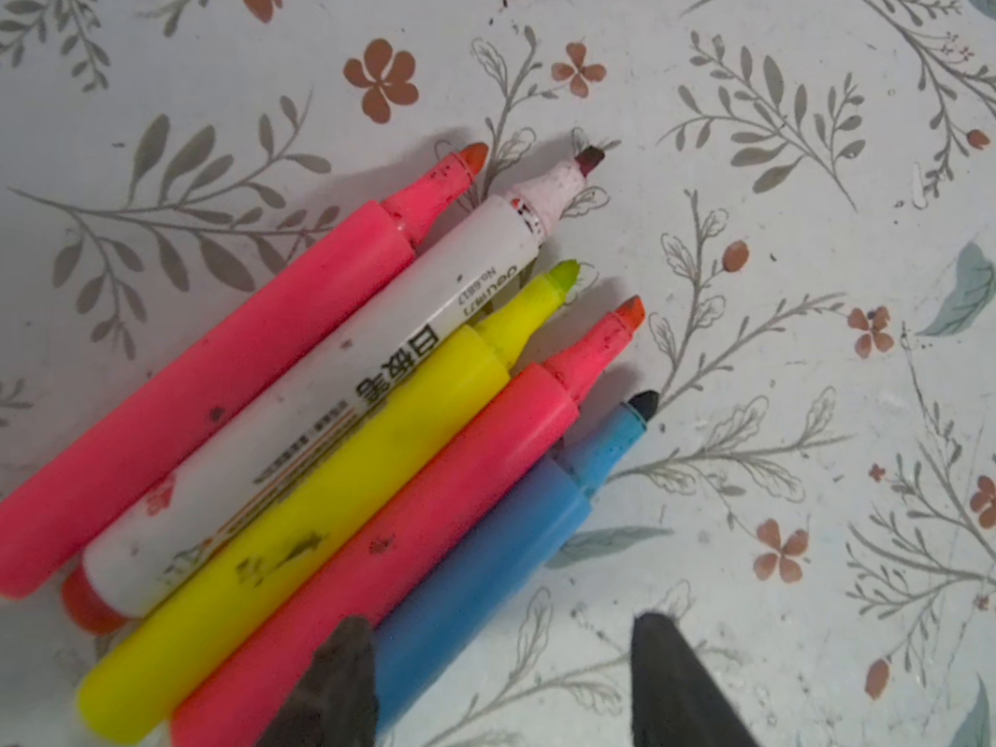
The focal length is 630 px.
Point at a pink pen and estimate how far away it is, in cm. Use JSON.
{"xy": [54, 513], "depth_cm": 11.3}
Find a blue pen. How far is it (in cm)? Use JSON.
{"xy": [435, 622], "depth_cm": 12.2}
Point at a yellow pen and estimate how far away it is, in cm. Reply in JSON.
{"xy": [273, 556], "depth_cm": 11.8}
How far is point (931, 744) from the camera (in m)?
0.147
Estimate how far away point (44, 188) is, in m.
0.129
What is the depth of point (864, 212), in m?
0.157
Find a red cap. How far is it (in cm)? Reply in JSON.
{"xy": [86, 607], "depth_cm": 11.2}
